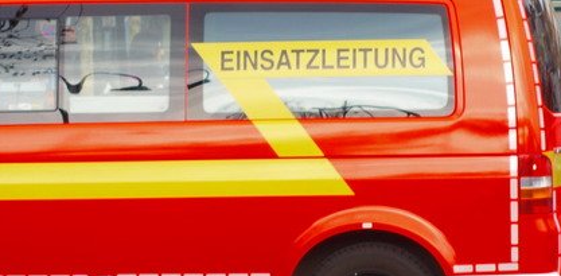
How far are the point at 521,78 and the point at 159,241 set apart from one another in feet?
5.92

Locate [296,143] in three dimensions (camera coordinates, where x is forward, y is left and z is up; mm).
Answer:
(11567, -73, -24)

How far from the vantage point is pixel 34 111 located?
11.7m

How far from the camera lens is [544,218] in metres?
11.6

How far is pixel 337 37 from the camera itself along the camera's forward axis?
11.6 meters

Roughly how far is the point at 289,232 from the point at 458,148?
0.85 metres

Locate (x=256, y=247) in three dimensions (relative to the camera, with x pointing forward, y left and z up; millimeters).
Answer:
(11608, 111, -498)

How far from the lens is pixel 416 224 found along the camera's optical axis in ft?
37.9

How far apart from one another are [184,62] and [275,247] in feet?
3.08

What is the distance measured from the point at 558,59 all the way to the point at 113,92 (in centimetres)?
215

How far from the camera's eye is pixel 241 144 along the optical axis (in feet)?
38.0

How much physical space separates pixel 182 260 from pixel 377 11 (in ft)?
4.75

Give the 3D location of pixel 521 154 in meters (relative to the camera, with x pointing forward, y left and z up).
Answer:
(11.50, -1.08, -0.07)

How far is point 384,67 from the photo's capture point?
11609 mm

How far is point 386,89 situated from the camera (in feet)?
38.0

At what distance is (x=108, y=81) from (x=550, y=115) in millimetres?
2034

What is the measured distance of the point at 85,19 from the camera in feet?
38.3

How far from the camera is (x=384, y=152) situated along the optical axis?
11563 mm
